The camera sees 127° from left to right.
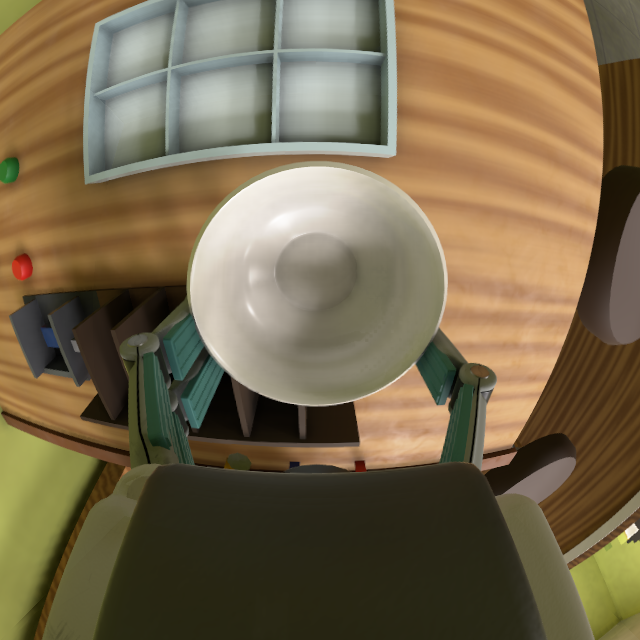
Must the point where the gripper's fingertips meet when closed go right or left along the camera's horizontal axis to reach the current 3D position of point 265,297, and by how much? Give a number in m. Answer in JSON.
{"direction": "left", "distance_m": 0.024}

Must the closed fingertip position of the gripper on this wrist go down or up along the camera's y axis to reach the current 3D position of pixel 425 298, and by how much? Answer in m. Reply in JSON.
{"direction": "up", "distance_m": 0.018}

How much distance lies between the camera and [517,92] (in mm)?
184

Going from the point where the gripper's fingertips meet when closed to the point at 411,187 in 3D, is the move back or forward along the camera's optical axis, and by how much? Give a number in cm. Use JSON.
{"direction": "forward", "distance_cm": 10.7}

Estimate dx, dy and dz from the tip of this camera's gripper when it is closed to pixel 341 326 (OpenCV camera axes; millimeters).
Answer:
(14, -6, 14)

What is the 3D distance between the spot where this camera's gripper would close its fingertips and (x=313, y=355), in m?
0.015

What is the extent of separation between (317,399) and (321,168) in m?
0.093

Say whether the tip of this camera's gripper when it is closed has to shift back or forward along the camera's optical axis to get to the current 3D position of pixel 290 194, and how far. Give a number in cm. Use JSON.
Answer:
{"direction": "back", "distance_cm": 2.4}

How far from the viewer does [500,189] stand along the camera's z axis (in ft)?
0.773

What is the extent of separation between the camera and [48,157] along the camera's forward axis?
7.70 inches

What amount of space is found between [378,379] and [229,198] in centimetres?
9.4

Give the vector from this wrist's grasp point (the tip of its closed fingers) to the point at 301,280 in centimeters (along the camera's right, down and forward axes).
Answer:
(-0.6, -2.9, 0.8)

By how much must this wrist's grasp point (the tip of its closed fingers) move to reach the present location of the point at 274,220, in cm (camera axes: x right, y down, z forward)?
(-1.7, -5.3, -1.2)

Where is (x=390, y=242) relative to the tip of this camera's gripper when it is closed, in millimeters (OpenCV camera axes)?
(34, -44, -10)

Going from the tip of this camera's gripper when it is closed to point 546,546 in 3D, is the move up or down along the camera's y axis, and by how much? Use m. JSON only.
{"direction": "down", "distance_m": 0.026}

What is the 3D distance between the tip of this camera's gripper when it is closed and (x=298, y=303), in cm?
2.4

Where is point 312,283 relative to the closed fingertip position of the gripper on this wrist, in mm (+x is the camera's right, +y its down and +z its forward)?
(-1, -27, 9)

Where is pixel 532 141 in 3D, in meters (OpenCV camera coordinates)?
(0.227, -0.191, 0.208)

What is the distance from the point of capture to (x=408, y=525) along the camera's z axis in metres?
0.017

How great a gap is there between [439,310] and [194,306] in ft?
0.310
